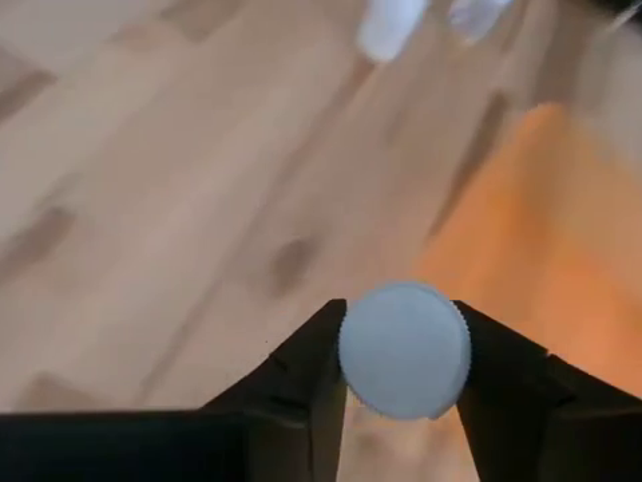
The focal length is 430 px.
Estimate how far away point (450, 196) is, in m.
0.29
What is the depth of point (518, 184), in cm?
32.0
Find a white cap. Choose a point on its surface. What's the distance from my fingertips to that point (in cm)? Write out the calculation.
Where the fingertips would meet: at (402, 316), depth ≈ 10.9 cm
White cap: at (404, 351), depth ≈ 8.3 cm
Forward = object depth − fingertip depth = 8.3 − 10.9 = -2.6 cm
Right of the fingertips ≈ -0.2 cm
Down from the fingertips ≈ 0.2 cm
Distance = √(forward² + right² + down²) = √((-2.6)² + (-0.2)² + 0.2²) = 2.6 cm
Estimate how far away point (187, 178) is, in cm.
23.1
